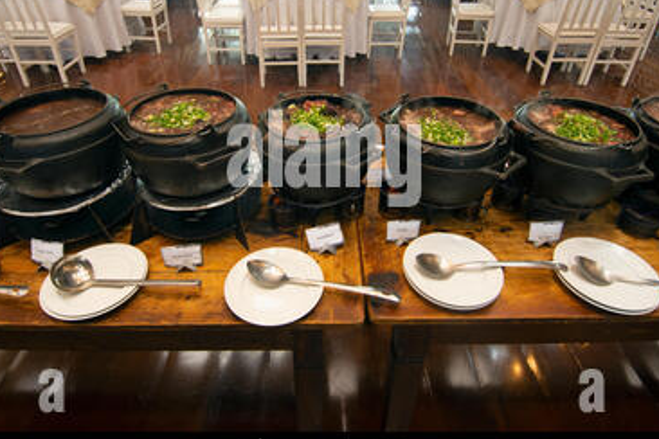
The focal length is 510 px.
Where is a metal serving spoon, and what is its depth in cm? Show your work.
Location: (281, 277)
Opposite edges: (249, 270), (398, 297)
Size in pixels = √((398 - 249)² + (297 - 270)²) = 151 px
Physical size ≈ 33.4 cm
Distance from the camera = focal length · physical size / size in pixels = 510 · 33.4 / 151 = 112.8 cm
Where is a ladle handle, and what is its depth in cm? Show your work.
Location: (352, 288)
Opposite edges: (290, 277), (398, 297)
Size in pixels = √((398 - 290)² + (297 - 277)²) = 110 px
Physical size ≈ 23.5 cm
Distance from the camera = focal length · physical size / size in pixels = 510 · 23.5 / 110 = 109.0 cm
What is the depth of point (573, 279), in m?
1.158
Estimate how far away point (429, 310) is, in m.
1.109
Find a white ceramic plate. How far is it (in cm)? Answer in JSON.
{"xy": [614, 265], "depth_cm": 118.4}
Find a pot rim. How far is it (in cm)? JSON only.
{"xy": [35, 103], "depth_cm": 133.4}
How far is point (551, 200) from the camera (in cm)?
125.0
